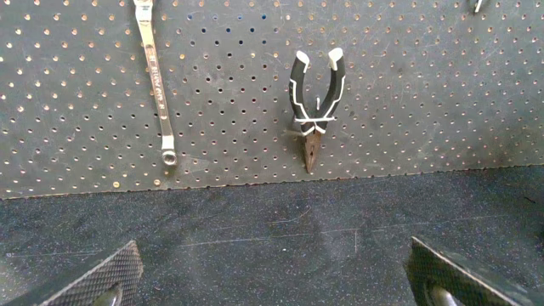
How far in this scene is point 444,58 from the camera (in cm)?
33.4

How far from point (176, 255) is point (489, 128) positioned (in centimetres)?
44.8

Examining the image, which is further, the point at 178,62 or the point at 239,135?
the point at 239,135

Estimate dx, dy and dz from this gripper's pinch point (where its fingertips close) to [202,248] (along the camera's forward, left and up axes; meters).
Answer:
(0.198, 0.069, -0.066)

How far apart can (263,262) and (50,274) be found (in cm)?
20.6

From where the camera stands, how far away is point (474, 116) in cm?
37.8

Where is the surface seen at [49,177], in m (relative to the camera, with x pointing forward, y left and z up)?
(0.345, 0.276, -0.029)

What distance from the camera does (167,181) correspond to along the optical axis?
368 mm

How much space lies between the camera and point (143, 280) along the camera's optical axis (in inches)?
10.29

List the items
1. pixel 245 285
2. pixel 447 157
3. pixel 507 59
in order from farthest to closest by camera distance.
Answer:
pixel 447 157
pixel 507 59
pixel 245 285

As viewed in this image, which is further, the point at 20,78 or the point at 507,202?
the point at 507,202

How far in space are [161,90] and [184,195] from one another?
0.139m

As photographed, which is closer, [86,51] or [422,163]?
[86,51]

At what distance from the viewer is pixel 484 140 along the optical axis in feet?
1.306

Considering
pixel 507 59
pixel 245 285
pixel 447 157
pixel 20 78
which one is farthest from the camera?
pixel 447 157

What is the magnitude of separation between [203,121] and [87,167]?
161 mm

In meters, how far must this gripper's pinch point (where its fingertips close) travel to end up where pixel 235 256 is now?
0.207

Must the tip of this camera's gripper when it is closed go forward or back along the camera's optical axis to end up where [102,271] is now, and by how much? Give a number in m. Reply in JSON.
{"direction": "back", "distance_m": 0.018}

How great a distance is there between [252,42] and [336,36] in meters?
0.094

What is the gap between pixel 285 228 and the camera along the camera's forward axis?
322 mm

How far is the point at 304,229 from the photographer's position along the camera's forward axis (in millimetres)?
322

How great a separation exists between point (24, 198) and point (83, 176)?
84 millimetres

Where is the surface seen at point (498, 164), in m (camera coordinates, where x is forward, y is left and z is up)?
(0.422, -0.358, -0.016)

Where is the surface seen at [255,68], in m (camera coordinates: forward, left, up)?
(0.313, 0.013, 0.097)

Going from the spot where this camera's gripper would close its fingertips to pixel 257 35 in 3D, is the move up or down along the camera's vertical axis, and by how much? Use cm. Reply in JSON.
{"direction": "up", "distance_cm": 16.4}

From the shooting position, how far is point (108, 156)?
342 mm

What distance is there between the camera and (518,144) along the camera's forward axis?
16.07 inches
